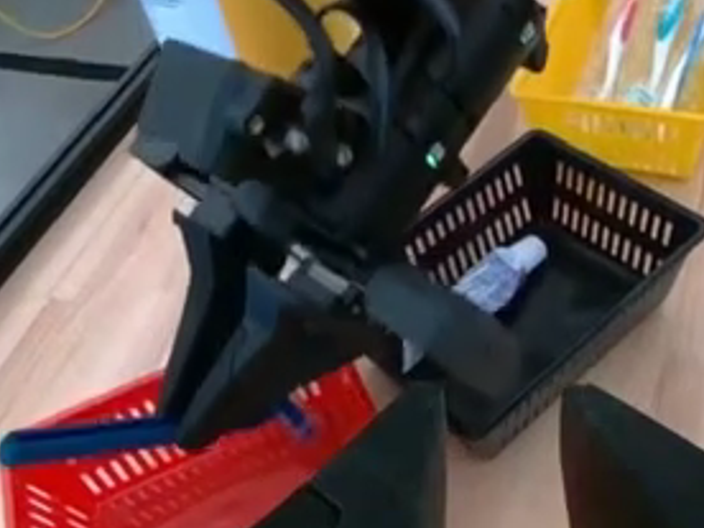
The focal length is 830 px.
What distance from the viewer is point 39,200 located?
544 mm

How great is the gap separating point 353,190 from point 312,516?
0.202m

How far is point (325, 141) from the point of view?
25.6 centimetres

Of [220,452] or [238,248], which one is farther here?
[220,452]

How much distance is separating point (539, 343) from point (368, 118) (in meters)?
0.183

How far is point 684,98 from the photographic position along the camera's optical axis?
18.16 inches

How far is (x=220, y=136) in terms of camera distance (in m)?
0.246

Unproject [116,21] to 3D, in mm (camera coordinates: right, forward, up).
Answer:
(-694, 2545, 720)

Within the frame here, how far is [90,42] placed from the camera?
249.3 centimetres

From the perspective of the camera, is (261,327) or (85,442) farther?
(85,442)

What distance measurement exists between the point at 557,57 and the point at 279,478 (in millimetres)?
294

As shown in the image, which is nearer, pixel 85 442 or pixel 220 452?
pixel 85 442

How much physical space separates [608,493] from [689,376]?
0.323 meters

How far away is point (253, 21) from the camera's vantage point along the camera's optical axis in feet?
1.362

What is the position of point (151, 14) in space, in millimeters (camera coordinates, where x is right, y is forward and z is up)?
(-100, 432, 126)

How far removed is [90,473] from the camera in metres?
0.387

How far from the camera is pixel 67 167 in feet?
1.838

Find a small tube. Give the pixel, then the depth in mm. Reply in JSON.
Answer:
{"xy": [498, 276], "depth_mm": 407}
